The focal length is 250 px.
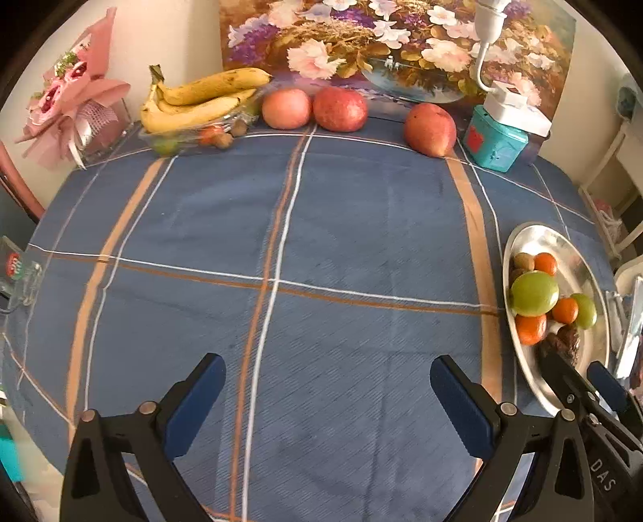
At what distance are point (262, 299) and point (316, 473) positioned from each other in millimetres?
147

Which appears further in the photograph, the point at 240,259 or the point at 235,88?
the point at 235,88

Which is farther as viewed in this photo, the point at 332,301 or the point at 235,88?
the point at 235,88

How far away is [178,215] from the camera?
23.6 centimetres

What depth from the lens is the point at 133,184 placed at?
0.265m

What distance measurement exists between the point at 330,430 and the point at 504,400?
16.0 cm

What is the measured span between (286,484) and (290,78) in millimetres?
489

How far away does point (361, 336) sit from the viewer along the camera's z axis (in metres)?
0.189

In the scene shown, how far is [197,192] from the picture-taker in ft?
0.818

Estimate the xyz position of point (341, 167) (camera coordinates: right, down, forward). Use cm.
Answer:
(1.8, -13.2, 26.3)

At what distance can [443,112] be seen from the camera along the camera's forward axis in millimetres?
246

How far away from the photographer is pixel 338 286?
0.206m

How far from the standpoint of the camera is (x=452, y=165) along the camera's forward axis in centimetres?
28.0

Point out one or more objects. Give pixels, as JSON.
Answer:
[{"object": "glass", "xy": [20, 276]}, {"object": "pink bouquet", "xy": [68, 105]}, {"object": "plate", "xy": [539, 240]}, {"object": "flower painting", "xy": [382, 48]}]

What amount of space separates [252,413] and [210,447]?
4.8cm

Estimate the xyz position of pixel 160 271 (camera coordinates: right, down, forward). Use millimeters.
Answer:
(-164, -10, 207)

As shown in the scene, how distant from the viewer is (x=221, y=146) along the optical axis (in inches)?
10.83

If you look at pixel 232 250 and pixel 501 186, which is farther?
pixel 501 186
